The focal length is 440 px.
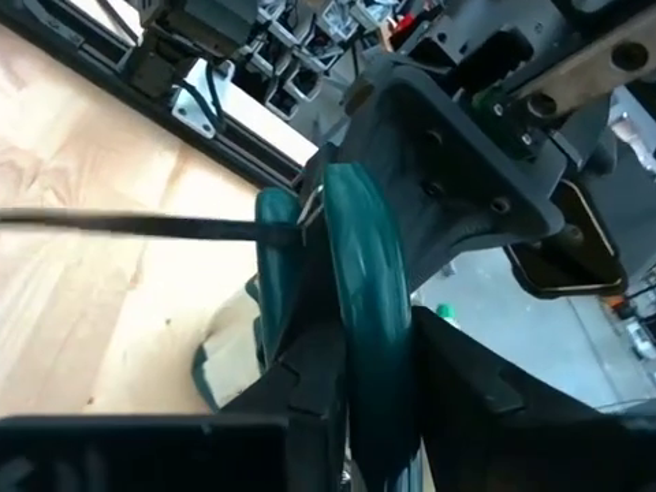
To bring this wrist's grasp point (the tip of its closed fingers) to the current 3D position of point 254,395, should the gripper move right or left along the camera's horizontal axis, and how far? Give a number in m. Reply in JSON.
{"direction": "left", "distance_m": 0.022}

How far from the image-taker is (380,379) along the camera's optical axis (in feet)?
0.271

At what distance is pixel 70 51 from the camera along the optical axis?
16.65 inches

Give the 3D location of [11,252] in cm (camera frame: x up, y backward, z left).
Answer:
(-0.4, -30.0, 21.6)

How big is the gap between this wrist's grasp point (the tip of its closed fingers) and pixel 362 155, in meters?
0.044

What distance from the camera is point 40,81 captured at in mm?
399

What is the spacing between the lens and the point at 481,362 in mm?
73

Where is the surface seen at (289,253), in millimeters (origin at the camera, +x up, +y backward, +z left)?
(-2, -112, 10)

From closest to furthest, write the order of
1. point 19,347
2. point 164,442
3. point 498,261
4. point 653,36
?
point 164,442
point 653,36
point 19,347
point 498,261

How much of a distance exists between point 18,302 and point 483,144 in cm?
30.4

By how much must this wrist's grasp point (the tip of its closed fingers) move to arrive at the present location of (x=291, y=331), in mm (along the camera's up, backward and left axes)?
(-2, -2, 21)

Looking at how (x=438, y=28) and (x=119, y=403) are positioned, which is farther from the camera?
(x=119, y=403)

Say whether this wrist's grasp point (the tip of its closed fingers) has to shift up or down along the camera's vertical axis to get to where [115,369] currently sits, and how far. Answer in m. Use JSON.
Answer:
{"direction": "down", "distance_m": 0.067}

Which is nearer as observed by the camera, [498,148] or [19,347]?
[498,148]

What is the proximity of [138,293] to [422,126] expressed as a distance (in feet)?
0.994

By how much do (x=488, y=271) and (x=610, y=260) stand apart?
366.7 centimetres

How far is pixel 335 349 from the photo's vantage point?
0.261 ft

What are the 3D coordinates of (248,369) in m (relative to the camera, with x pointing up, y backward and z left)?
(-0.086, -0.306, 0.055)

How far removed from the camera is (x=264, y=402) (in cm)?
6.1

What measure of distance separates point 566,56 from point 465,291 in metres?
3.137

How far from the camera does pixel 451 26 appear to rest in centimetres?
11.1

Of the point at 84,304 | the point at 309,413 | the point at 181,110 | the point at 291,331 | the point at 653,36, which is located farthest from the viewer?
the point at 181,110

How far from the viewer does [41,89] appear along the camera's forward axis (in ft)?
1.297

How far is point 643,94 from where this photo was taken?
0.095 metres

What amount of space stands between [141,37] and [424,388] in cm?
45.9

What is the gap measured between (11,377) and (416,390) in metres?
0.272
